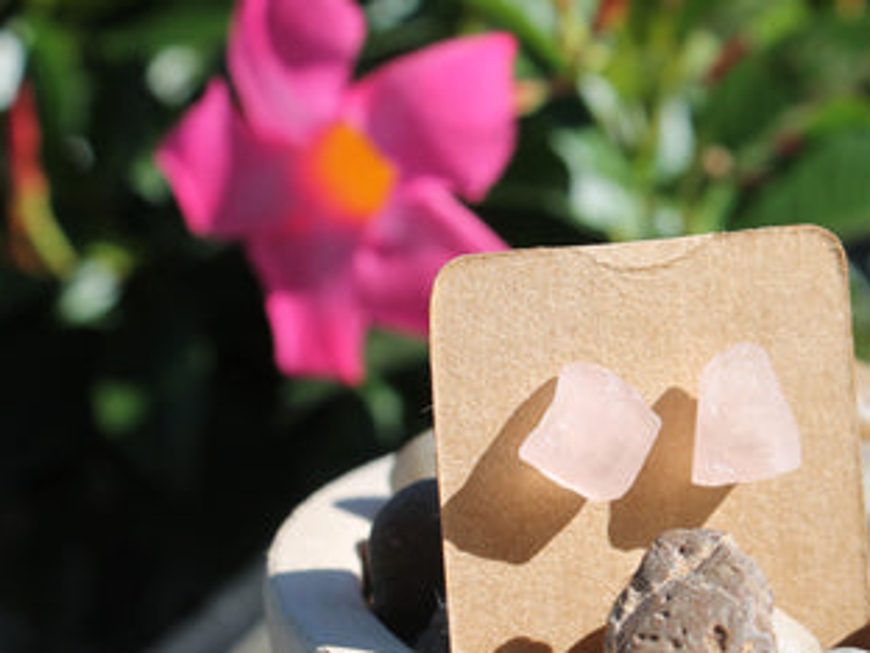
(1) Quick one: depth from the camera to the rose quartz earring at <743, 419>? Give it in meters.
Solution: 0.205m, roughly.
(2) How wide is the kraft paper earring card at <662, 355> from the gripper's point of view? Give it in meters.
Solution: I'd say 0.045m.
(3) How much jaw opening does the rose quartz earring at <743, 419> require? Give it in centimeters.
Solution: Looks like 0.9cm.
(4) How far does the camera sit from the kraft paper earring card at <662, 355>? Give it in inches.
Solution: About 8.2in.
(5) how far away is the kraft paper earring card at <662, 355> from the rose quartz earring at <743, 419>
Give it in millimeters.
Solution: About 10mm, straight-line.
